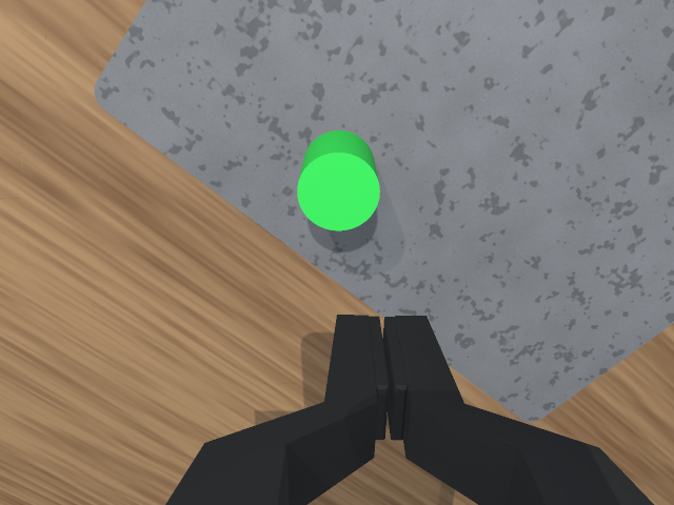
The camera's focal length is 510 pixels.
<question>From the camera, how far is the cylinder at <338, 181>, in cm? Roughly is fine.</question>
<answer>Around 19 cm</answer>
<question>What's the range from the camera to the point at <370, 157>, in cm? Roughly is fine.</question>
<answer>Around 21 cm</answer>
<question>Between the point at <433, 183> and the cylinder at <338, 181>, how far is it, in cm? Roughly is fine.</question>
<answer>Around 6 cm</answer>
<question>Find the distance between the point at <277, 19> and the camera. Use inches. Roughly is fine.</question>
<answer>Around 8 in</answer>
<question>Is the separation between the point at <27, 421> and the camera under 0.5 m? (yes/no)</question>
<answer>Yes</answer>
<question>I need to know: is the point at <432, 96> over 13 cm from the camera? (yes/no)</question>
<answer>Yes</answer>
